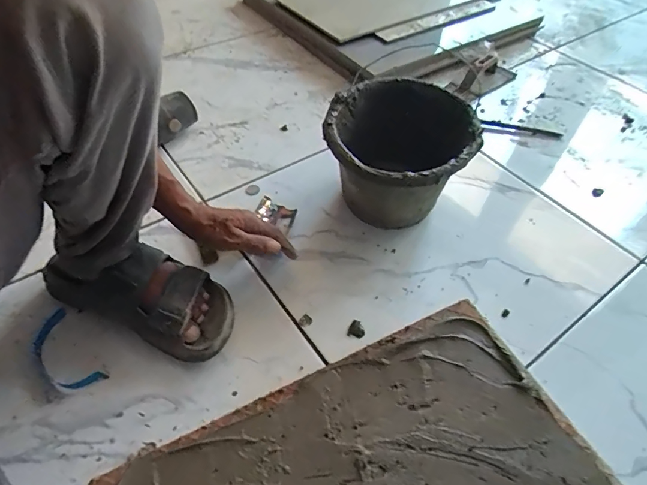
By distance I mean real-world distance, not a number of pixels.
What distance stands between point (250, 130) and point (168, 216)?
1.225 ft

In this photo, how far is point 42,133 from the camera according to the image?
0.24 m

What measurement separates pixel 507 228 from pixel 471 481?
429 mm

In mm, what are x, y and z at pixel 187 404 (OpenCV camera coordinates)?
(-159, 190, 482)

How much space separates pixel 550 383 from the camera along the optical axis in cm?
50.7

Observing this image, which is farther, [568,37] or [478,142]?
[568,37]

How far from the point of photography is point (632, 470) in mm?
452

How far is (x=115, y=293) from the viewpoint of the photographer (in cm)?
49.5

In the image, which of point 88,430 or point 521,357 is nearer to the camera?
point 88,430

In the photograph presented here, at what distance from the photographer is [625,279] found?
62.4 cm

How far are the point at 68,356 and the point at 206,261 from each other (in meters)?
0.21

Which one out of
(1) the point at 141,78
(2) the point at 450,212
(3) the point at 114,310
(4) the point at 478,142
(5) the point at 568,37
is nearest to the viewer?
(1) the point at 141,78

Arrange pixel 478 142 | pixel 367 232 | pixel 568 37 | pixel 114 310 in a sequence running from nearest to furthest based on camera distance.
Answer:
pixel 114 310, pixel 478 142, pixel 367 232, pixel 568 37

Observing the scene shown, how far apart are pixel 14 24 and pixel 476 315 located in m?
0.55

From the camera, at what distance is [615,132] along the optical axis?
874mm

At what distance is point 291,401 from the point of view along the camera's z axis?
0.47 m

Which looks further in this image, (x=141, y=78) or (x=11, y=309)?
(x=11, y=309)

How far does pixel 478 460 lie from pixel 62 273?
1.781 feet

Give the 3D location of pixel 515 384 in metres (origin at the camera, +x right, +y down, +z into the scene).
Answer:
(0.232, 0.172, 0.493)

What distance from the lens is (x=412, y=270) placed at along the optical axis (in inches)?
24.19

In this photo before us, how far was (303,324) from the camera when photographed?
55.6 cm

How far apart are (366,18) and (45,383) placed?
3.415 ft

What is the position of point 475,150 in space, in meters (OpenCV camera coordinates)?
(0.205, -0.124, 0.551)
